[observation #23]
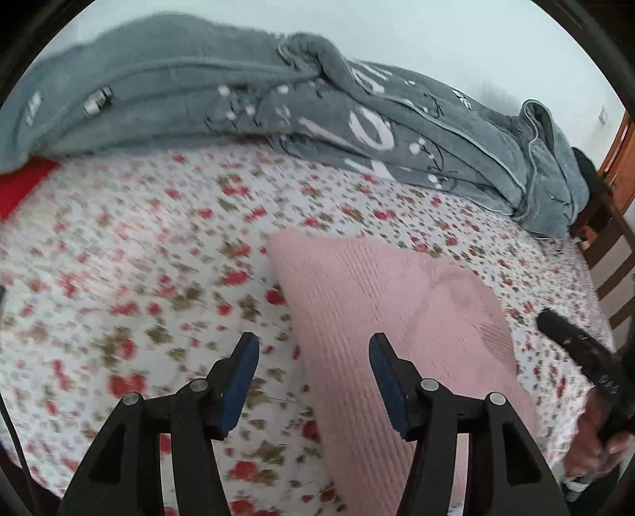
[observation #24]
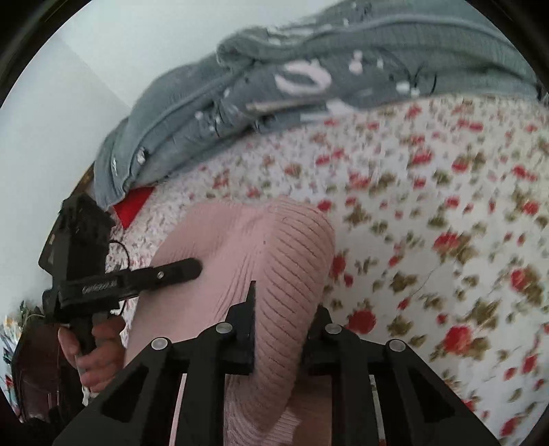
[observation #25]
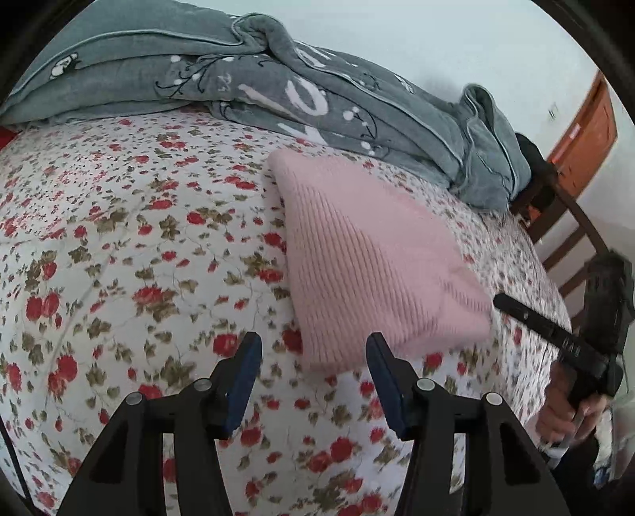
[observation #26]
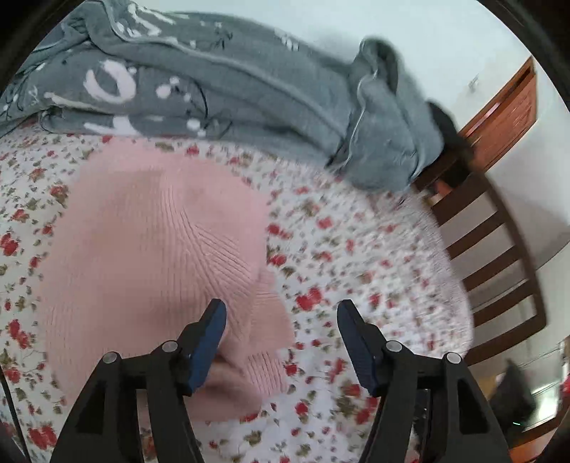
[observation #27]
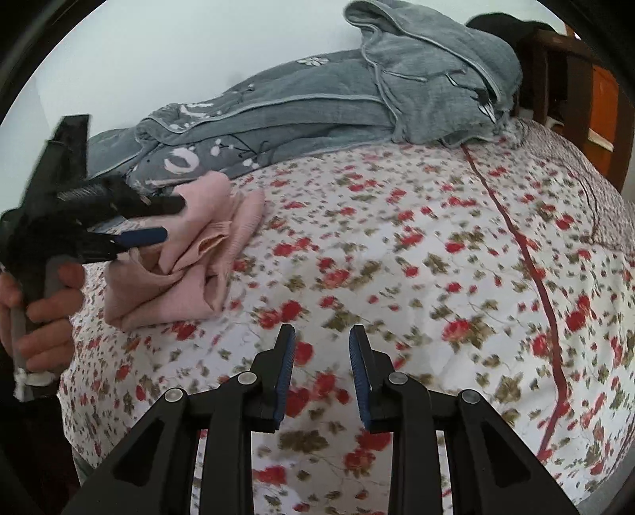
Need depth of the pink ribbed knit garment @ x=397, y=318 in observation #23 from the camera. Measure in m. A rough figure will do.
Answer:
Around 0.18 m.
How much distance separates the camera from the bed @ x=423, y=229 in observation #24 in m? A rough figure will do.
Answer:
Looks like 0.14 m.
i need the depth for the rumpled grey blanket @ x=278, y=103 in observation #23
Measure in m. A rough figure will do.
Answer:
0.32 m or so.
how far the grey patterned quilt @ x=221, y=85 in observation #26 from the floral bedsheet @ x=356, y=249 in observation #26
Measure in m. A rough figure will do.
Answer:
Looks like 0.34 m.
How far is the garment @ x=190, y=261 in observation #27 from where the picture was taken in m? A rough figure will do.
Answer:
That's 0.23 m.
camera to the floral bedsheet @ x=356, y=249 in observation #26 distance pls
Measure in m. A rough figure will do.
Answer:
Estimated at 0.36 m.
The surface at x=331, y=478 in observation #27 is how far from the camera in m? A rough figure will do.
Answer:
The surface at x=331, y=478 in observation #27 sits about 0.11 m away.
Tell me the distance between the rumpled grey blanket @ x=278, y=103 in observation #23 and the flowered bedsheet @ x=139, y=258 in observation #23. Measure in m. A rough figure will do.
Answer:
Approximately 0.31 m.
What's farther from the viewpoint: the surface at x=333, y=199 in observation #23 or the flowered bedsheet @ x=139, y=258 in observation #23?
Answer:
The surface at x=333, y=199 in observation #23, I'd say.
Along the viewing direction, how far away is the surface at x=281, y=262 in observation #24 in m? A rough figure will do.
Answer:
That's 0.09 m.
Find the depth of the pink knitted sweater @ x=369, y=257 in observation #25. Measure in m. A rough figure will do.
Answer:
Estimated at 0.16 m.
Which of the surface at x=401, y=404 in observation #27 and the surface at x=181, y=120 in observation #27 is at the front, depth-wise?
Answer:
That's the surface at x=401, y=404 in observation #27.
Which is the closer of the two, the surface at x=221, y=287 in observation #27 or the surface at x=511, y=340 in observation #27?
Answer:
Should be the surface at x=511, y=340 in observation #27.
